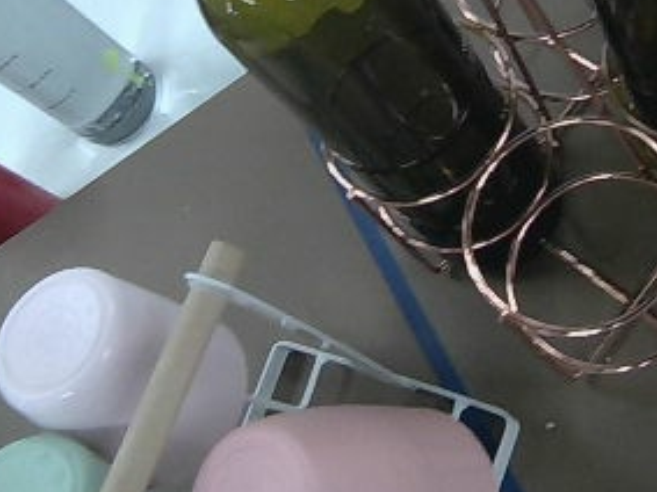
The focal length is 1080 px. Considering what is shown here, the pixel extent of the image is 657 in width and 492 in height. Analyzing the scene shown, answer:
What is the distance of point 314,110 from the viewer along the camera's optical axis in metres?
0.393

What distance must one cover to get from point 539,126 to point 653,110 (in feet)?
0.261

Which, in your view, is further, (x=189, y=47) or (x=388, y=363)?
(x=189, y=47)

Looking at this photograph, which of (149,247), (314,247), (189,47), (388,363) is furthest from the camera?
(189,47)

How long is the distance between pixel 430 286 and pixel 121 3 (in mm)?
393

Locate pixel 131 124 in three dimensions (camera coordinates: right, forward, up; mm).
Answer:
(-131, 740, 82)

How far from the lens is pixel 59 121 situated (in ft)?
2.538

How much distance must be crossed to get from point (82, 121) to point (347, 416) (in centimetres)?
40.5

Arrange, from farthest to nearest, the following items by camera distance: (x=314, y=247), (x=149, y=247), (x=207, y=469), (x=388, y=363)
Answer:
(x=149, y=247) → (x=314, y=247) → (x=388, y=363) → (x=207, y=469)

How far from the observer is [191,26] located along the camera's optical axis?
0.768 metres

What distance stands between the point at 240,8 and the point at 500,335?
0.230 m

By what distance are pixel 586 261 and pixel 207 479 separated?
0.219 metres

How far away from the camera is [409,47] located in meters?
0.378

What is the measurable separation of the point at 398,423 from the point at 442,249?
10.5 centimetres

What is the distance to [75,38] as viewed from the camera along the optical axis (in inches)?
27.74

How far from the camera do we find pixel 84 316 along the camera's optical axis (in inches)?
16.42

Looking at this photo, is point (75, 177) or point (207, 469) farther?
point (75, 177)

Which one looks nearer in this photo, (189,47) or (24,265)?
(24,265)

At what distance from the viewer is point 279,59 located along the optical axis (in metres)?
0.362

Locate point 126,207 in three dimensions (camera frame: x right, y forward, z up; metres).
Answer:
(-0.114, 0.636, 0.023)

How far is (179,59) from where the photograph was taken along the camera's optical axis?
76.2 centimetres

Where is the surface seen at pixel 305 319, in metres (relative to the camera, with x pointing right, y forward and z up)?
(-0.011, 0.561, -0.037)

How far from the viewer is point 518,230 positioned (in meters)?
0.479
